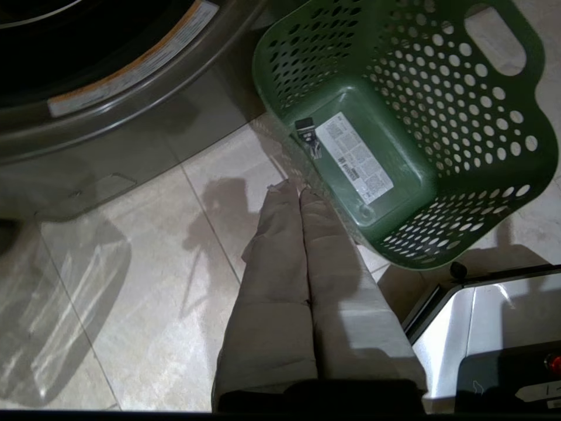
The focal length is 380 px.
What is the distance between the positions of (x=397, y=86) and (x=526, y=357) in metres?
0.48

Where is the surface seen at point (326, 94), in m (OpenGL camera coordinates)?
(0.093, 0.237, -0.784)

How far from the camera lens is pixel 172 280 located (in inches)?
30.63

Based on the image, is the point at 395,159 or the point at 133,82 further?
the point at 395,159

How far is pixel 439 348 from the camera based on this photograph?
0.52 m

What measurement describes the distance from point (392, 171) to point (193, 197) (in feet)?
1.35

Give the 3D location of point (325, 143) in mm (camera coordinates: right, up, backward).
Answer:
(91, 138, -789)

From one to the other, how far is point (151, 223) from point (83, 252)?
156mm

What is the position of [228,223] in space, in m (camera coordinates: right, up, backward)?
(-0.108, -0.027, -0.788)

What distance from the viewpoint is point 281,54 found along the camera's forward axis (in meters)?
0.56

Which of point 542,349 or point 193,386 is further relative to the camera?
point 193,386

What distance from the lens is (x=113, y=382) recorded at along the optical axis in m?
0.77

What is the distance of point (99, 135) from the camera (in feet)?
1.64

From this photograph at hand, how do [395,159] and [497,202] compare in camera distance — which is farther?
[395,159]

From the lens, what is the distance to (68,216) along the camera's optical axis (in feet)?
2.44

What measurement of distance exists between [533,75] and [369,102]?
0.36m

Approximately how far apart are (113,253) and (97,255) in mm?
34

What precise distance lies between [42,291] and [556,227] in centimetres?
106.0

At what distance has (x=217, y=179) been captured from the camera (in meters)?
0.80

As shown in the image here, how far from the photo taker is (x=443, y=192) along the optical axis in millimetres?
731

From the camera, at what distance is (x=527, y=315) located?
0.52 meters
